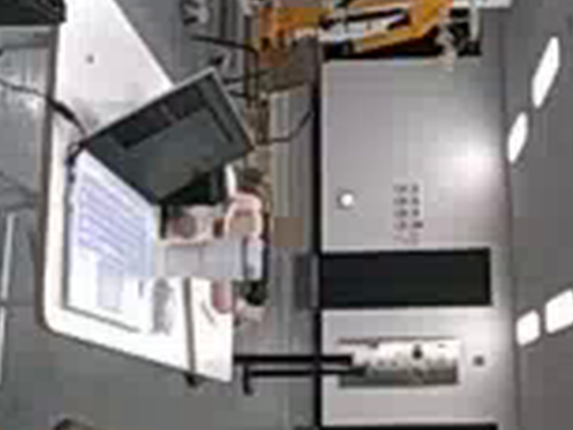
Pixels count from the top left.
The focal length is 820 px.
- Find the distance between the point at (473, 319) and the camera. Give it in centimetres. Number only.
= 856
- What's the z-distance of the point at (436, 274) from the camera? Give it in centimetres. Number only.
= 853
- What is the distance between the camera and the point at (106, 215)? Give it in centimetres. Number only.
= 132
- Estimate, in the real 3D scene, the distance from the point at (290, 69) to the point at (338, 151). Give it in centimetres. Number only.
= 377
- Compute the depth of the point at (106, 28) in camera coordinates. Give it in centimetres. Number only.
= 141
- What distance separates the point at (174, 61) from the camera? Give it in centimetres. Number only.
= 442
